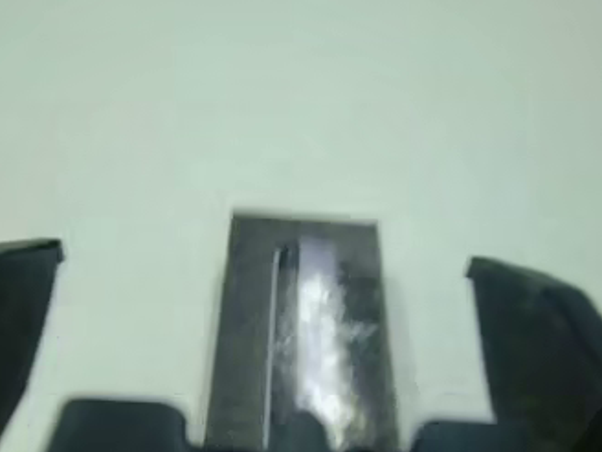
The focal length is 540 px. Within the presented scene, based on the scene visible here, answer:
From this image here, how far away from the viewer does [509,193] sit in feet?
0.880

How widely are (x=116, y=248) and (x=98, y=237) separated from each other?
10 mm

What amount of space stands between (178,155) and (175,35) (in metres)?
0.107

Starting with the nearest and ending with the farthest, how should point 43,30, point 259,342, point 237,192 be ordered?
point 259,342 < point 237,192 < point 43,30

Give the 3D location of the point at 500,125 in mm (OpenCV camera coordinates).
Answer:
(104, -51, 304)

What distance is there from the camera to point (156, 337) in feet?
0.631

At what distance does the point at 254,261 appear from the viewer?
0.216 meters

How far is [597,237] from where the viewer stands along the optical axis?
0.254 m

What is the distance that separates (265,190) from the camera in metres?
0.252

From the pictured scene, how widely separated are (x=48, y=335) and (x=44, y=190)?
0.254 feet

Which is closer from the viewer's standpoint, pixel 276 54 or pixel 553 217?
pixel 553 217

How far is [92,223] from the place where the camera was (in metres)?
0.227

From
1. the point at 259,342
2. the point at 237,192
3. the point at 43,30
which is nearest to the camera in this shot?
the point at 259,342

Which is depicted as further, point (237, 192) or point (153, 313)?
point (237, 192)

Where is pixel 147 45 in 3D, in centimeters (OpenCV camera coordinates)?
(-8.9, -10.3, 32.6)

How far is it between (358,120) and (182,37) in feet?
0.398

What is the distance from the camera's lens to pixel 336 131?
288 mm

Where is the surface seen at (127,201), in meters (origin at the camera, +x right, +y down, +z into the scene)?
(-0.077, -0.011, 0.239)

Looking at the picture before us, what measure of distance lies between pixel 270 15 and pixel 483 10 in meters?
0.143

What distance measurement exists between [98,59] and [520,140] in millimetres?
231

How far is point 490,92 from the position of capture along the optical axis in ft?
1.069

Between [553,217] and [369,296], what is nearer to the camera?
[369,296]

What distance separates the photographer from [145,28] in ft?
1.112
